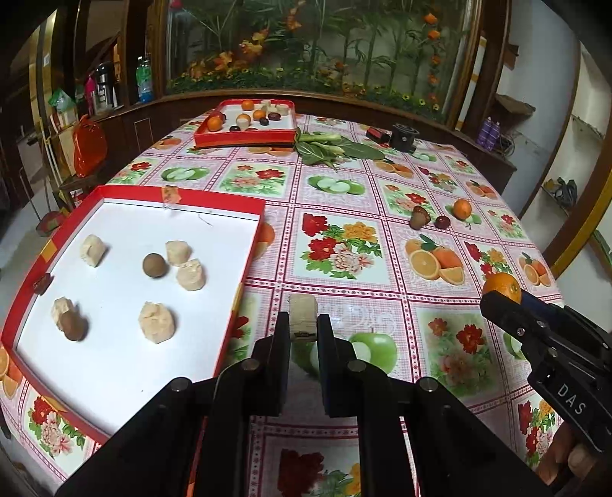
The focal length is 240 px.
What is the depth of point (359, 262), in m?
0.241
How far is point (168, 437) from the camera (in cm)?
4.3
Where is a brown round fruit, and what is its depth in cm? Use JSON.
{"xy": [153, 264], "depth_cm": 17.7}
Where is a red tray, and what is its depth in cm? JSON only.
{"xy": [281, 132], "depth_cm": 38.9}
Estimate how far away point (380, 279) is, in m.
0.229
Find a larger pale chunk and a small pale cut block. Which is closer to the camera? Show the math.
Larger pale chunk: at (156, 321), depth ≈ 14.7 cm
Small pale cut block: at (302, 304), depth ≈ 11.7 cm
Depths: 11.7 < 14.7
Closer to the camera: small pale cut block
